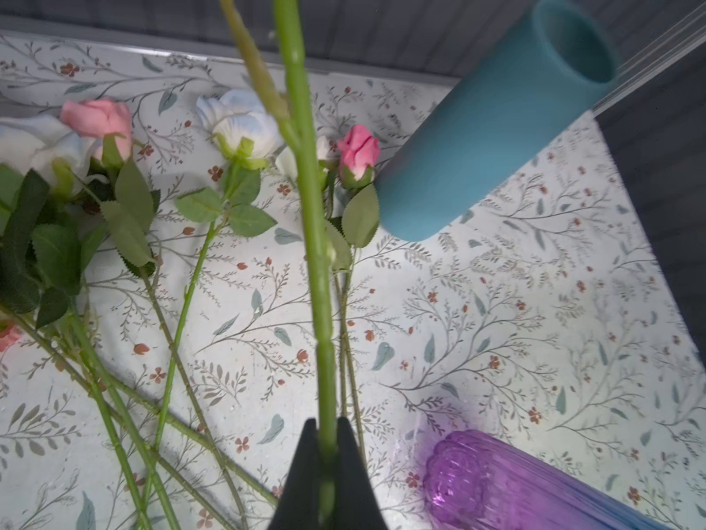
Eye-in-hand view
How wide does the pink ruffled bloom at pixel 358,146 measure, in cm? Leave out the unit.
4.7
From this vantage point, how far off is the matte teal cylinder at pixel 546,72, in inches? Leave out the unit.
7.1
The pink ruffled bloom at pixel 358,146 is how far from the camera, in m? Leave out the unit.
0.331
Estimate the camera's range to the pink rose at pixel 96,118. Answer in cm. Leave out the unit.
25.7
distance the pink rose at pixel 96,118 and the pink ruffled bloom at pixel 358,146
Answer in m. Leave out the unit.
0.247
